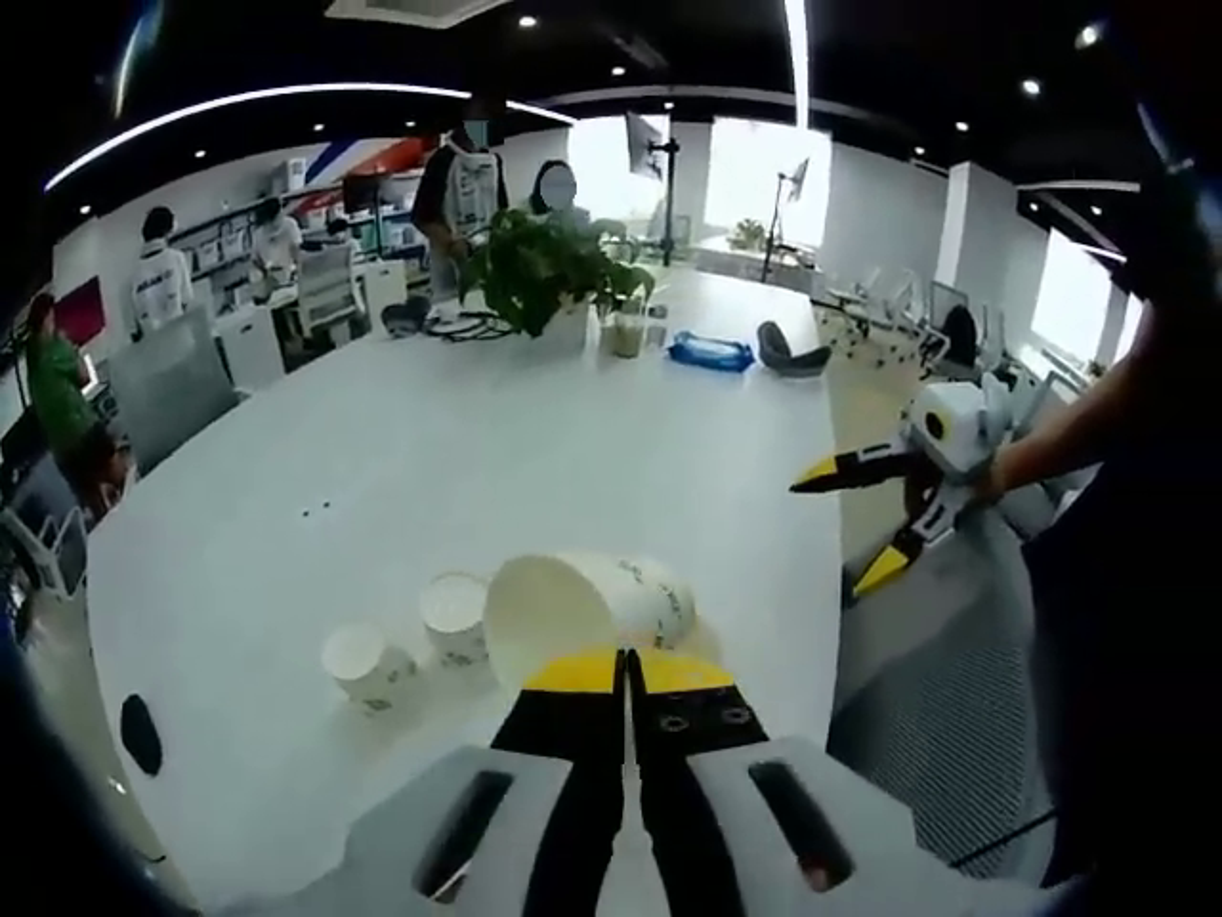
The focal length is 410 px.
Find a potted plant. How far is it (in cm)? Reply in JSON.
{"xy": [541, 268], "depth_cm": 64.6}
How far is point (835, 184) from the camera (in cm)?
371.5
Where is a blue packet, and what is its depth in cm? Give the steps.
Pixel: (697, 352)
Edge pixels: (673, 345), (754, 362)
Span in pixels = sqrt((754 - 673)**2 + (362 - 345)**2) = 83 px
Real span ~ 17.1 cm
Depth = focal length * real span / span in pixels = 410 * 17.1 / 83 = 84.5 cm
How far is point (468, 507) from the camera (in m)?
0.45
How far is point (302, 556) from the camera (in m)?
0.35
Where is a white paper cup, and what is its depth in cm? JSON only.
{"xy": [617, 593], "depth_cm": 13.6}
